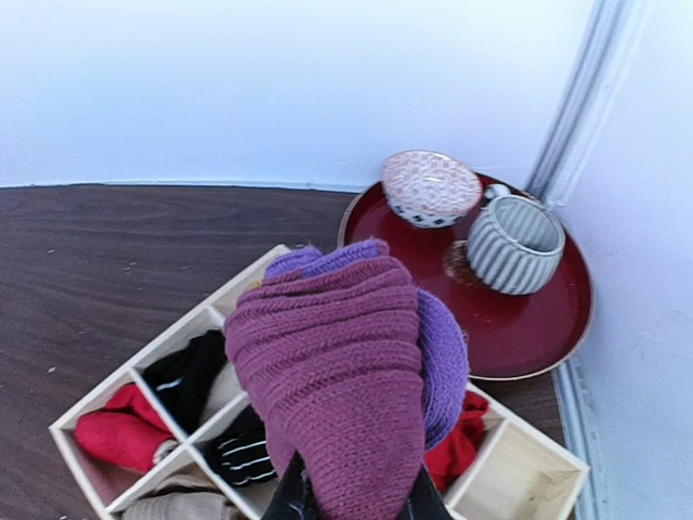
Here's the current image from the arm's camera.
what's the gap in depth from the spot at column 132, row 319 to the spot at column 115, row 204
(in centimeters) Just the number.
10.5
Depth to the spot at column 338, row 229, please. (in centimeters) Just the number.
43.3
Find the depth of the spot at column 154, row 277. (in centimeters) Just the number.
36.5
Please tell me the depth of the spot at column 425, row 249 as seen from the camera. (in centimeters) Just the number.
42.0
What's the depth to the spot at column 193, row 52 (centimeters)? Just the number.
34.7
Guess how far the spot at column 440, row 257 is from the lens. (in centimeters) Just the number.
41.5
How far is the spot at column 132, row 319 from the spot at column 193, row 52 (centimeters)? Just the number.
30.0
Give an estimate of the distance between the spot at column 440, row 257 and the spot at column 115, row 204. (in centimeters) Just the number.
43.7
